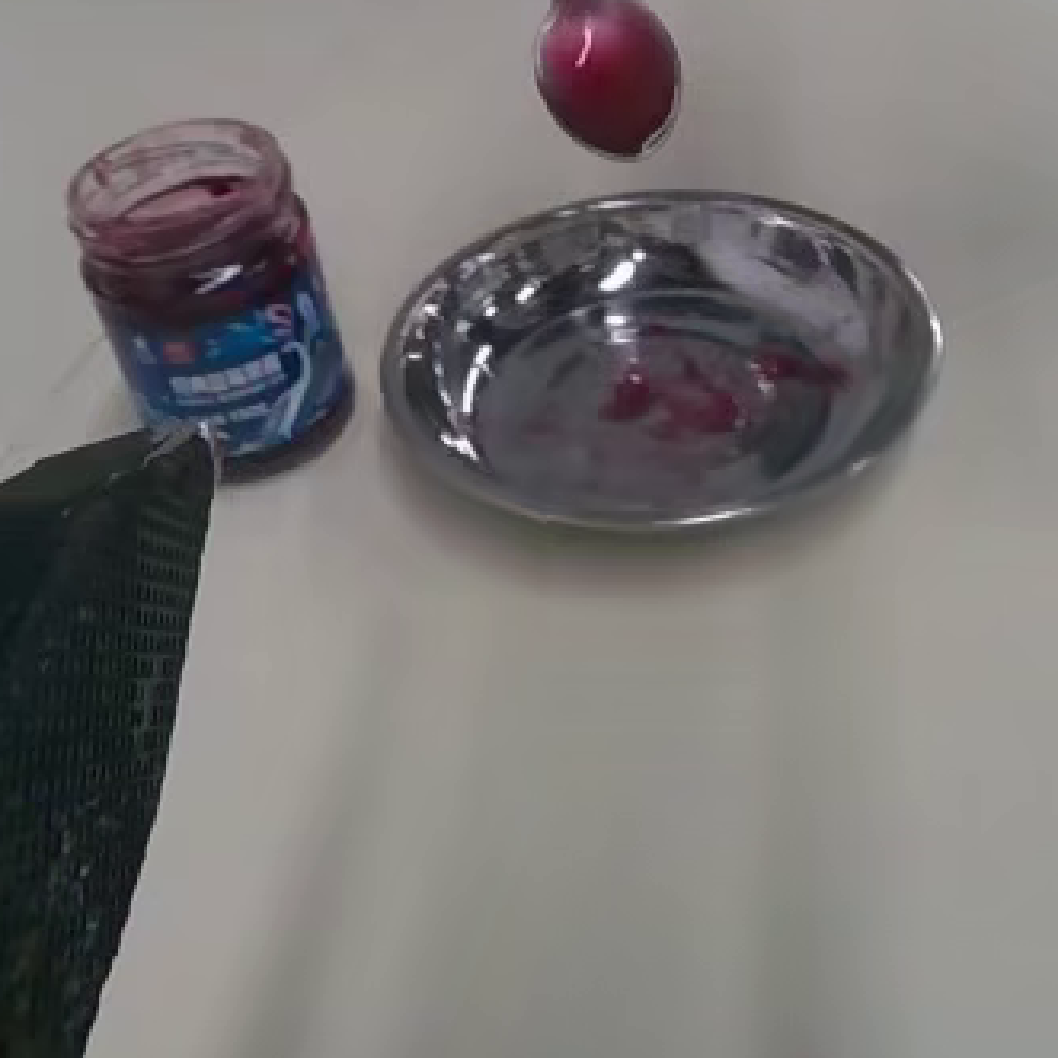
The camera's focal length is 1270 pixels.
measured depth of the jam jar: 29.1 centimetres.
the jam jar size along longest axis: 9.1 centimetres.
the round steel dish est. width: 13.8 centimetres.
breadth of the jam jar: 5.2 centimetres.
the spoon range from camera: 31.1 centimetres.
